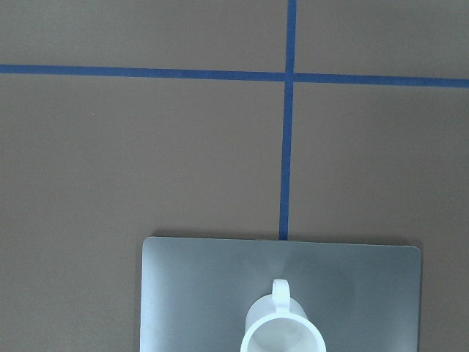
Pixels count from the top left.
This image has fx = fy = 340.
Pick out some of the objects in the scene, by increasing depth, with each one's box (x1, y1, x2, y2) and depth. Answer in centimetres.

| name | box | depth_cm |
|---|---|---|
| white mug | [240, 279, 326, 352] | 35.8 |
| gray metal plate | [141, 237, 421, 352] | 37.3 |

